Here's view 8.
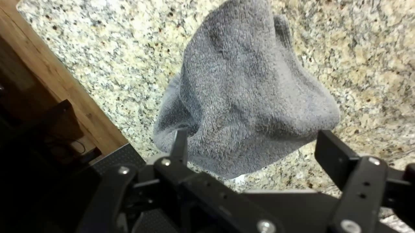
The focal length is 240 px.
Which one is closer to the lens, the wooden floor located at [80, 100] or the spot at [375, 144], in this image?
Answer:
the spot at [375, 144]
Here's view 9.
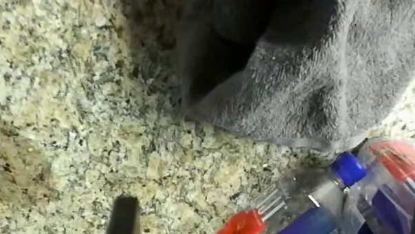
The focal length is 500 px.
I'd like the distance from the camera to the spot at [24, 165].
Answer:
476 millimeters
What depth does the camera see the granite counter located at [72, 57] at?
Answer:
438 millimeters
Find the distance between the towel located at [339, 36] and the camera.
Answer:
330 millimeters
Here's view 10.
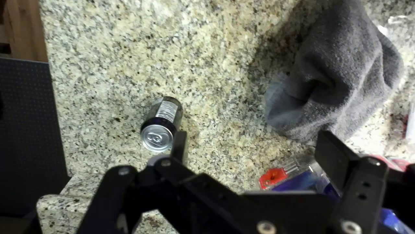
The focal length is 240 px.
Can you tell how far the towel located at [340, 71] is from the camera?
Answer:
364 millimeters
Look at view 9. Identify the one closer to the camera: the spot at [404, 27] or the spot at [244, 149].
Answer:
the spot at [404, 27]
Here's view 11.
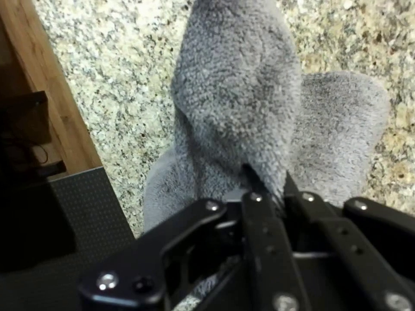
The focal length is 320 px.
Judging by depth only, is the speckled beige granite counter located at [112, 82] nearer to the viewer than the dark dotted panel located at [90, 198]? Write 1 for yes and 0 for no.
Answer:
1
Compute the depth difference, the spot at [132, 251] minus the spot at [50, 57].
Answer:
-1268 millimeters
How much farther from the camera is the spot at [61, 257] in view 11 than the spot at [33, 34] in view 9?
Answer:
1282 millimeters
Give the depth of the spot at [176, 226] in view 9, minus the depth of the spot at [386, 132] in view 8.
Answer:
115 millimeters
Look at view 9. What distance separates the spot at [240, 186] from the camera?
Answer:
524 millimeters
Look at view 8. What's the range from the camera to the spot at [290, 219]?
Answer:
83 millimeters
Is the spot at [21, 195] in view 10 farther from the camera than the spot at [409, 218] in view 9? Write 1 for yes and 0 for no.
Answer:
1
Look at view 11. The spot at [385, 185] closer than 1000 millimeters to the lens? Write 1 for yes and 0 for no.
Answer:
1
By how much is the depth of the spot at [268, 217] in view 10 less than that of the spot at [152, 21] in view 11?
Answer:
329 millimeters
